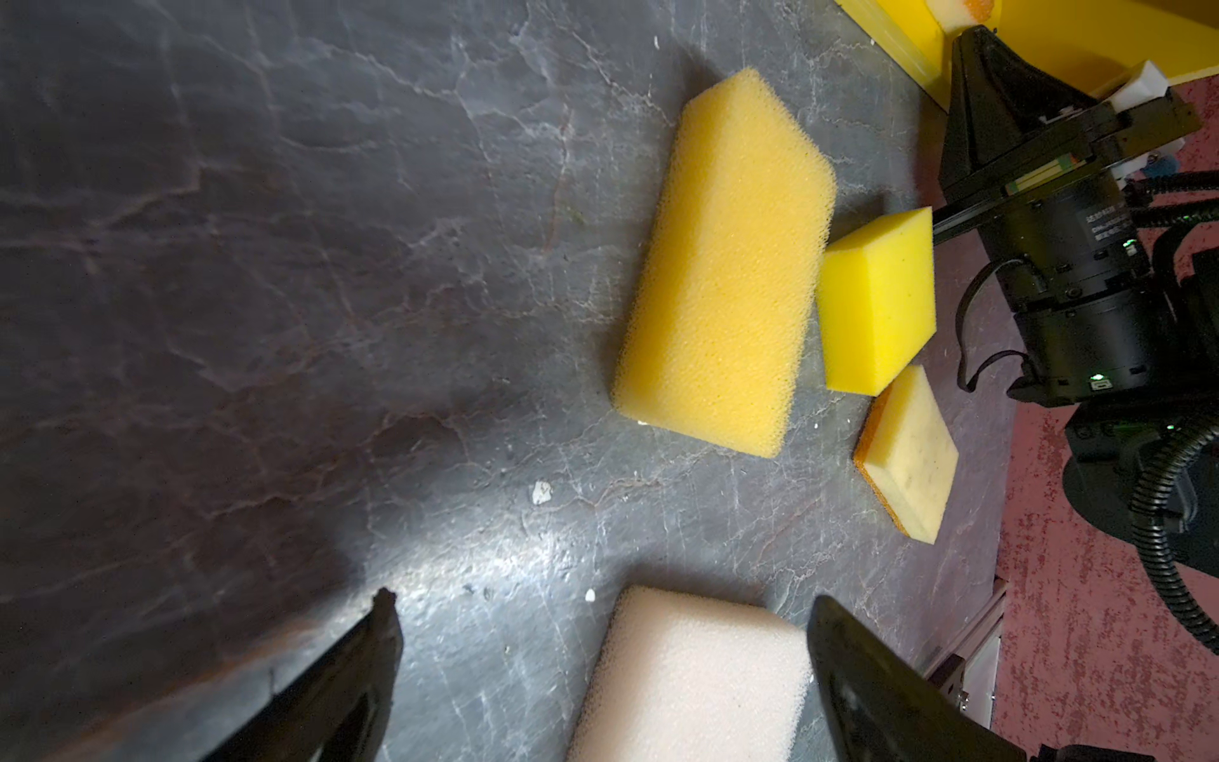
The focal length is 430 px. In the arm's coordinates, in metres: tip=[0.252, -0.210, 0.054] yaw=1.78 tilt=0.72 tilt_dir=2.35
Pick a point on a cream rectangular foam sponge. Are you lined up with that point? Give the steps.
Cream rectangular foam sponge: at (693, 681)
Spot straight below the gripper: (509, 543)
Error right in the picture ≈ 0.057 m
Error up in the picture ≈ -0.054 m
Picture right, in the arm's axes = (cos(yaw), sin(yaw)) = (cos(1.78), sin(1.78)) = (-0.208, 0.978)
Picture up, in the arm's axes = (-sin(yaw), cos(yaw)) = (-0.978, -0.208)
Move = error right × picture right + error up × picture up = 0.057 × (-0.208, 0.978) + (-0.054) × (-0.978, -0.208) = (0.041, 0.067) m
Target = tip + move = (0.252, -0.210) + (0.041, 0.067) = (0.293, -0.143) m
Distance to move = √(0.041² + 0.067²) = 0.079 m
Lined up (within 0.02 m)? 0.079 ≥ 0.02, so no
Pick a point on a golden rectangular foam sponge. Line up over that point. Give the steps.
Golden rectangular foam sponge: at (725, 265)
Spot straight below the gripper: (509, 543)
Error right in the picture ≈ 0.065 m
Error up in the picture ≈ 0.080 m
Picture right, in the arm's axes = (cos(yaw), sin(yaw)) = (cos(1.78), sin(1.78)) = (-0.208, 0.978)
Picture up, in the arm's axes = (-sin(yaw), cos(yaw)) = (-0.978, -0.208)
Move = error right × picture right + error up × picture up = 0.065 × (-0.208, 0.978) + 0.080 × (-0.978, -0.208) = (-0.092, 0.047) m
Target = tip + move = (0.252, -0.210) + (-0.092, 0.047) = (0.160, -0.163) m
Distance to move = √((-0.092)² + 0.047²) = 0.103 m
Lined up to begin with (within 0.02 m)? 0.103 ≥ 0.02, so no
